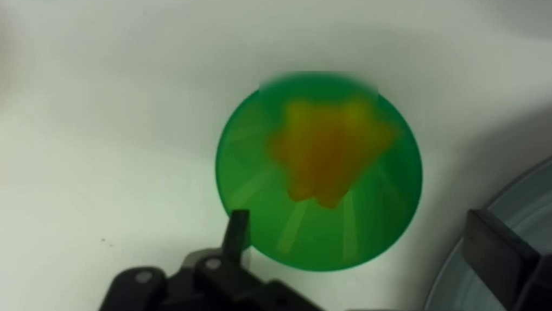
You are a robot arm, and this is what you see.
proximity winner the cup at (278, 236) vs the surface at (207, 58):
The cup at (278, 236)
range to the surface at (449, 29):
22 centimeters
greater camera distance (the surface at (453, 286), the surface at (107, 252)):
The surface at (107, 252)
measured depth of the surface at (179, 275):
12 centimeters
depth at the surface at (378, 300):
23 centimeters
the surface at (388, 48) range from camera:
22 centimeters
range the cup at (278, 236) to the surface at (453, 286):
10 centimeters
Euclidean distance the surface at (388, 48) to the surface at (449, 29):
3 centimeters
